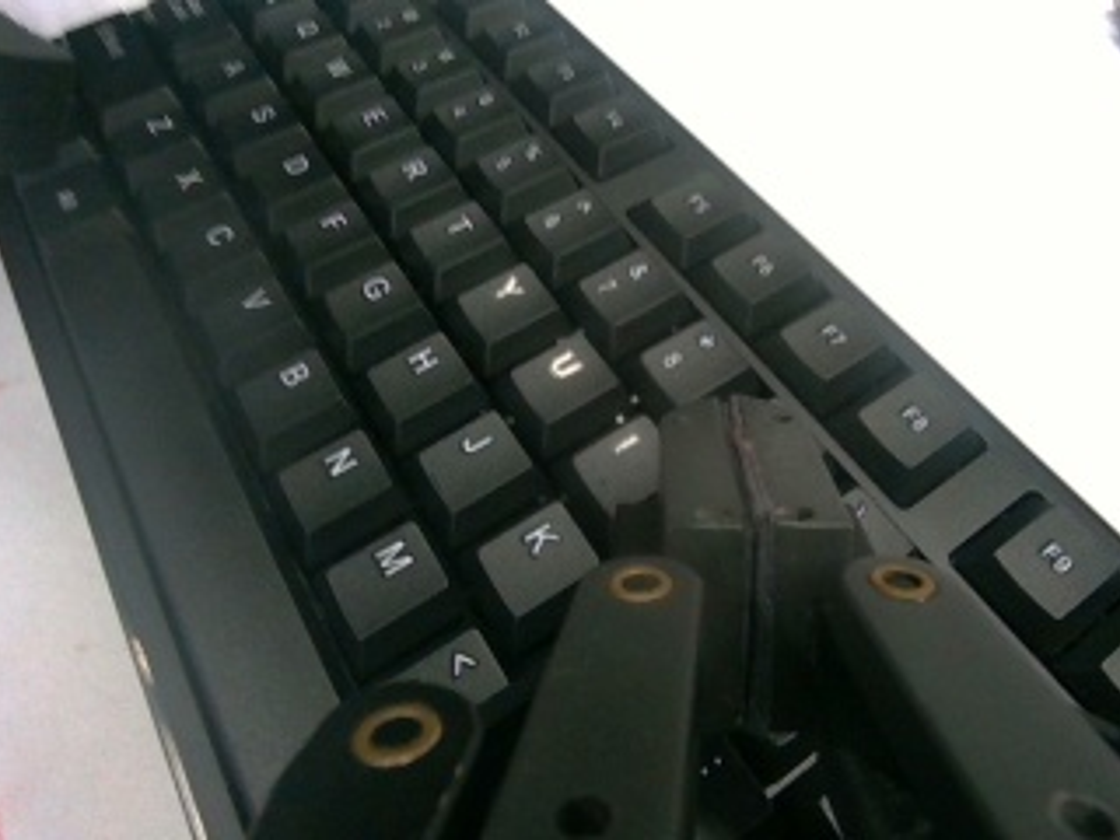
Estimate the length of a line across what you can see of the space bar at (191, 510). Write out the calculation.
Physical size ≈ 1.6 cm
Endpoints: (138, 530), (243, 491)
Size in the image = sqrt((243 - 138)^2 + (530 - 491)^2) = 112 px
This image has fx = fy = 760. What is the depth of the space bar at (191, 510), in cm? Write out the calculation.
Distance = focal length * physical size / size in the image = 760 * 1.6 / 112 = 10.9 cm
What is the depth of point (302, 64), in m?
0.165
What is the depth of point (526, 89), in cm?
16.3
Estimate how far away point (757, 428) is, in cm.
9.3
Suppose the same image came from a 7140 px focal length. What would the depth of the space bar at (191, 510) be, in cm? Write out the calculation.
Distance = focal length * physical size / size in the image = 7140 * 1.6 / 112 = 102.0 cm
